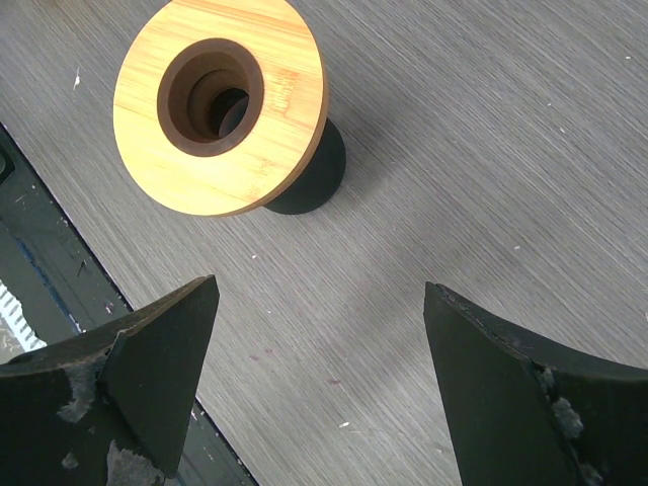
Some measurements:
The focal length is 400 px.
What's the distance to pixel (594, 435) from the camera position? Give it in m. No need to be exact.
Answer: 0.06 m.
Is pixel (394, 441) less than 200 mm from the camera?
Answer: Nope.
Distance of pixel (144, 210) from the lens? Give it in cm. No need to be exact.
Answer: 38 cm.
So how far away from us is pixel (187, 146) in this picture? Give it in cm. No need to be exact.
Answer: 20 cm.
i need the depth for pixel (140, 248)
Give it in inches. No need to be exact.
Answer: 15 in.
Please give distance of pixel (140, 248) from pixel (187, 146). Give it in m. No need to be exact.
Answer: 0.21 m.
